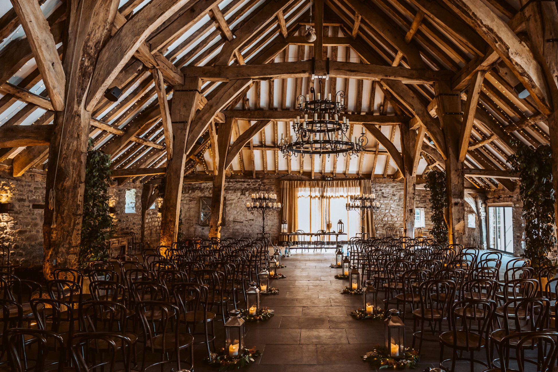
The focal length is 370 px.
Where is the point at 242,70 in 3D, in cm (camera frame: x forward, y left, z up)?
(872, 82, 270)

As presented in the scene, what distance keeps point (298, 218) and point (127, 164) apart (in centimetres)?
773

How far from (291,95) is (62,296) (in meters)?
10.6

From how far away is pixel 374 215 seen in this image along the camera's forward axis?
16.8m

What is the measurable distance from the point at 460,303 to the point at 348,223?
14.2 m

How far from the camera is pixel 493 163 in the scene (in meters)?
11.2

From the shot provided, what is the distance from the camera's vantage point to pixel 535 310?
389 cm

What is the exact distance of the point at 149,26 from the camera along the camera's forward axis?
5.33 m

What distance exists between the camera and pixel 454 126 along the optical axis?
7.70 metres

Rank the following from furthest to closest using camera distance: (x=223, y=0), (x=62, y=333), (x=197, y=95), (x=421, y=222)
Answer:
(x=421, y=222) → (x=197, y=95) → (x=223, y=0) → (x=62, y=333)

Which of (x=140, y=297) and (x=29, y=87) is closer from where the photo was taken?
(x=140, y=297)

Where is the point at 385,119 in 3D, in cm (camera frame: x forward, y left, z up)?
(1207, -356, 221)

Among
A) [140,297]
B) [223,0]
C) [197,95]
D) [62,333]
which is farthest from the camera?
[197,95]

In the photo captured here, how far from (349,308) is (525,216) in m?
3.12

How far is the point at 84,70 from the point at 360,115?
9084mm

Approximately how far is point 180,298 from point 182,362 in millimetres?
631

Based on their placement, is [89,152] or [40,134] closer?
[40,134]

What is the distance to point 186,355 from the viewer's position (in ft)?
13.0

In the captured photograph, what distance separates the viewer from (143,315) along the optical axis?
9.48ft

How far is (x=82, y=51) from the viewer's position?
5048 mm

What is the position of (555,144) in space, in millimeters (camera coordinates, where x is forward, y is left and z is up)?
(4302, -3417, 515)

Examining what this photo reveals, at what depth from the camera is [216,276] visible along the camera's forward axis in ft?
16.0

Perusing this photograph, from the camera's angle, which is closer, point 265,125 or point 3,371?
point 3,371
